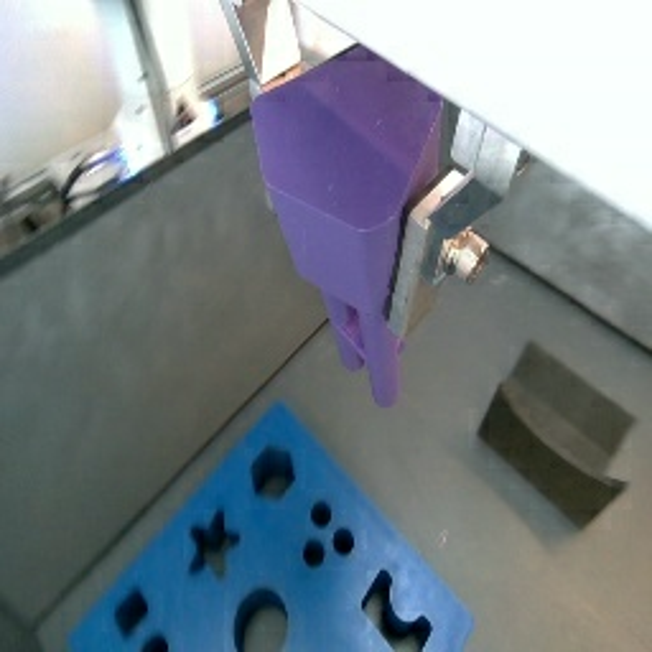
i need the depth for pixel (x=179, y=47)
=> Close to 21.4 in.
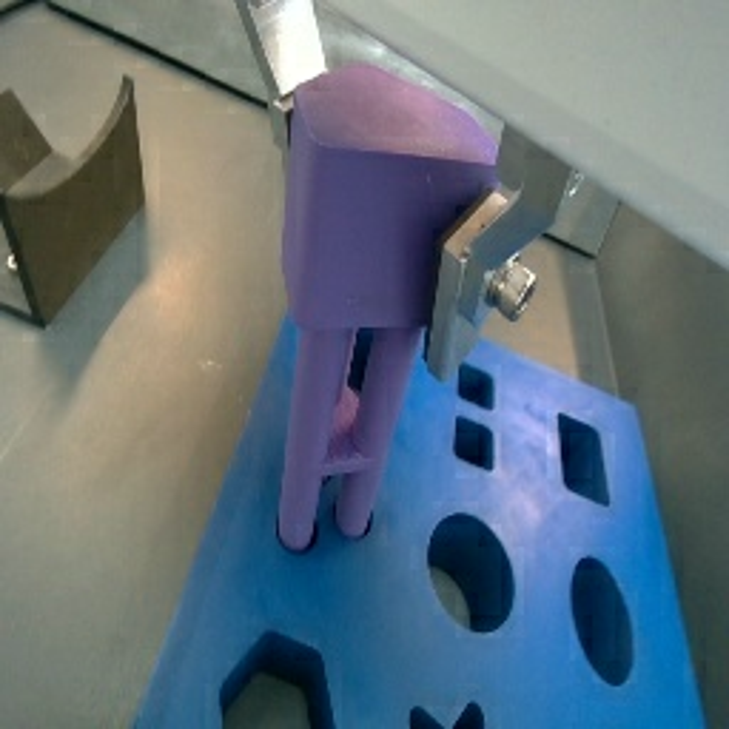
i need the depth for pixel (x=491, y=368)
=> Close to 11.0 in.
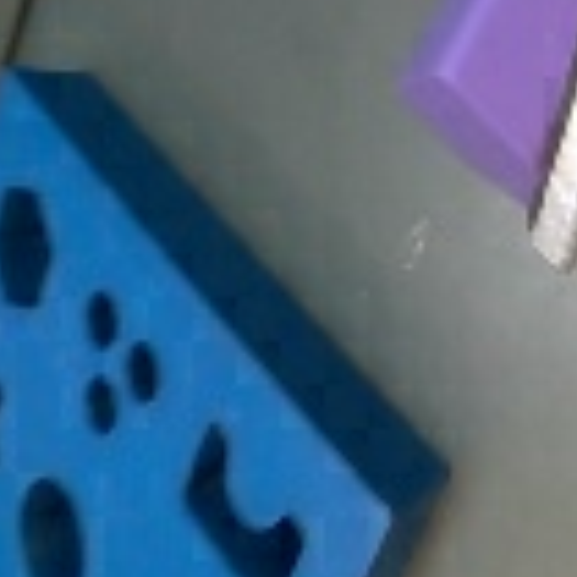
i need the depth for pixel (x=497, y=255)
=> Close to 12.3 in.
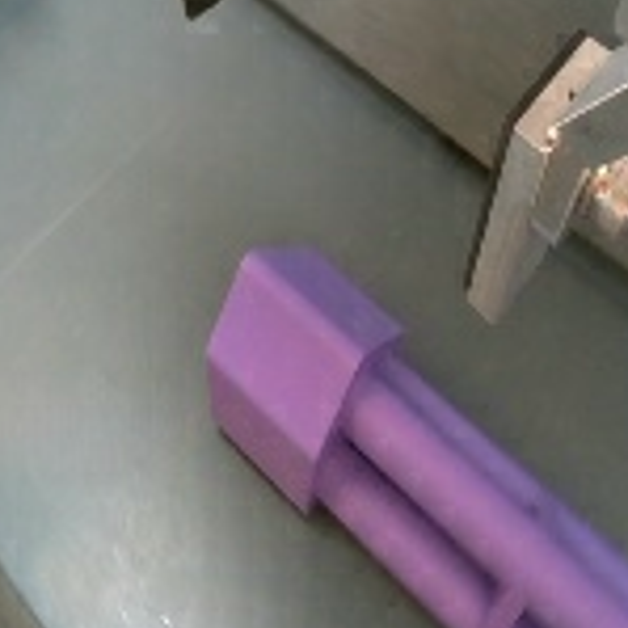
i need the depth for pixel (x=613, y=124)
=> Close to 4.1 in.
